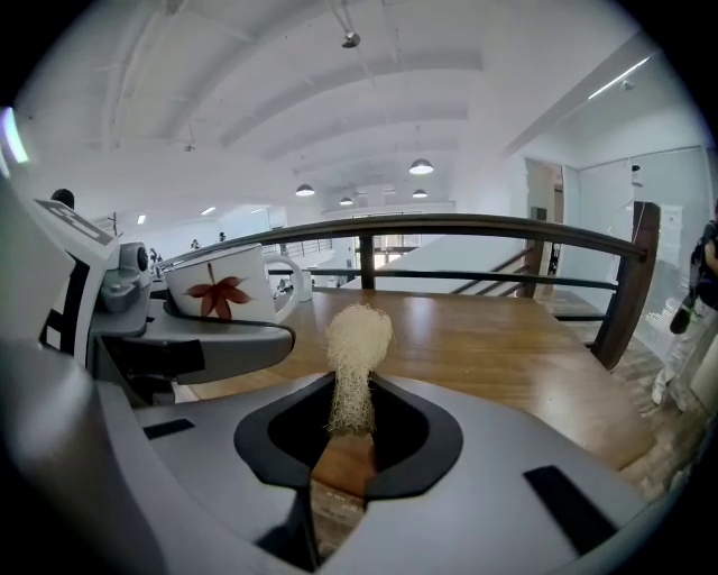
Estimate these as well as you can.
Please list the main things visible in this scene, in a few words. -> White mug, tan fibrous scrubber, wooden table, railing, hanging lamps, person
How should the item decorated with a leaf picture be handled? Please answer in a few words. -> Lift by the handle, keeping it upright
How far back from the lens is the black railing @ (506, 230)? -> about 507 mm
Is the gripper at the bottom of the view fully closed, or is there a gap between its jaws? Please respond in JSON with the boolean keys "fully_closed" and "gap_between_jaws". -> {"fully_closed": false, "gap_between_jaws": true}
